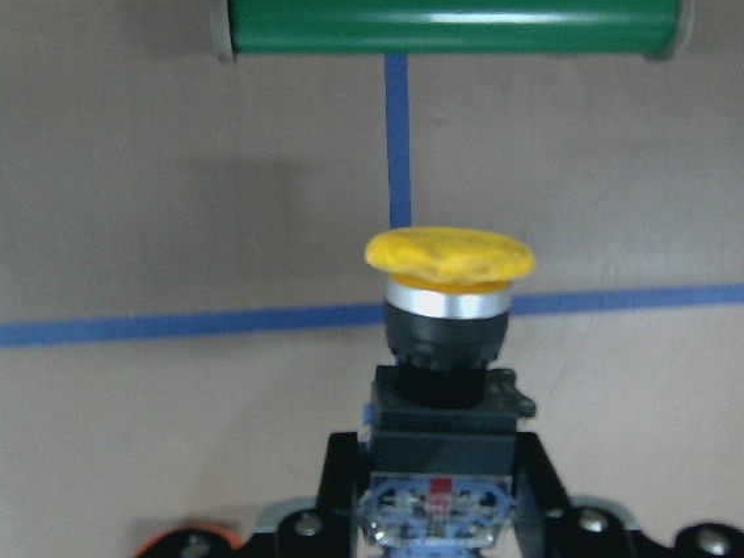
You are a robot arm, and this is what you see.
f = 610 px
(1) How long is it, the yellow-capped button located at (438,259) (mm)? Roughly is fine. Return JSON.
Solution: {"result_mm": 42}
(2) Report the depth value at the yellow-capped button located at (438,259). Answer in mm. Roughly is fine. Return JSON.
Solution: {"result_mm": 140}
